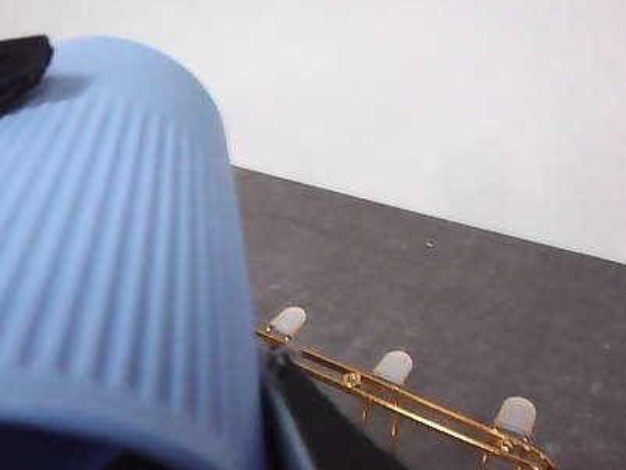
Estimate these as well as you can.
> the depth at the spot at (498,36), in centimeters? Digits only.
69.9
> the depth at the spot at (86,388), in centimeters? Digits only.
7.9
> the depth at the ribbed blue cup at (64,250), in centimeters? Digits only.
9.6
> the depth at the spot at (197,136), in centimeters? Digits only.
14.4
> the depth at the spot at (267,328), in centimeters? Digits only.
48.4
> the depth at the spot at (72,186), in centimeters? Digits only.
10.9
